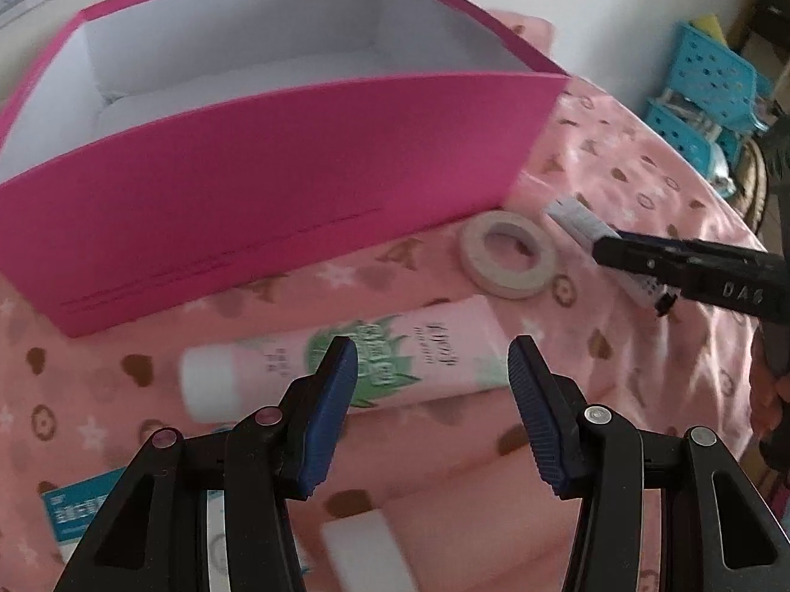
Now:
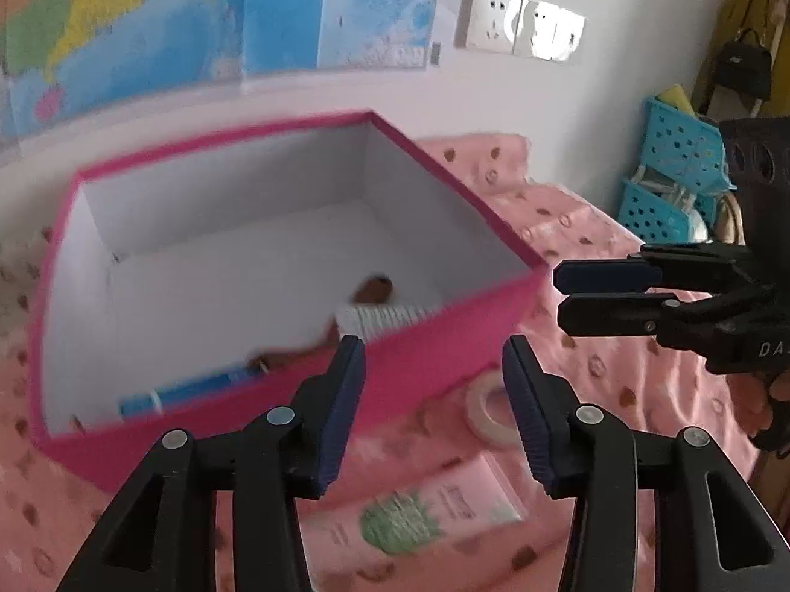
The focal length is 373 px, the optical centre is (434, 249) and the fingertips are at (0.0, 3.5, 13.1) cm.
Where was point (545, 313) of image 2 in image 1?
[559, 170]
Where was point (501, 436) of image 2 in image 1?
[500, 281]
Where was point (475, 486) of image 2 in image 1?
[463, 331]
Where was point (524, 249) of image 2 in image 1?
[540, 60]
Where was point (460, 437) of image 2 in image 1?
[451, 276]
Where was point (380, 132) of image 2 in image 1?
out of view
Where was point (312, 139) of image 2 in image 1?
out of view
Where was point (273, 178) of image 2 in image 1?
[282, 18]
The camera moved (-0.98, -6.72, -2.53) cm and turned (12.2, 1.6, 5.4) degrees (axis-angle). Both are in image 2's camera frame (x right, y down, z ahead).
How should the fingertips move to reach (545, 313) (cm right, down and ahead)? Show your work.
Same point in image 1: (559, 170)
Lens distortion: too large to triangulate
Depth by eye ~ 31.6 cm
Right of the camera ~ 9.8 cm
Down from the camera ~ 5.7 cm
Offset = (right, down, depth) - fingertips = (9.8, 5.7, 31.6) - (0.0, 3.5, 13.1) = (9.8, 2.2, 18.5) cm
Between the fingers? no
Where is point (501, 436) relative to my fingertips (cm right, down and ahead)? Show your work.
Same point in image 1: (500, 281)
Lens distortion: too large to triangulate
Depth by eye ~ 22.2 cm
Right of the camera ~ 4.5 cm
Down from the camera ~ 12.4 cm
Offset = (right, down, depth) - fingertips = (4.5, 12.4, 22.2) - (0.0, 3.5, 13.1) = (4.5, 8.9, 9.1) cm
Between the fingers? no
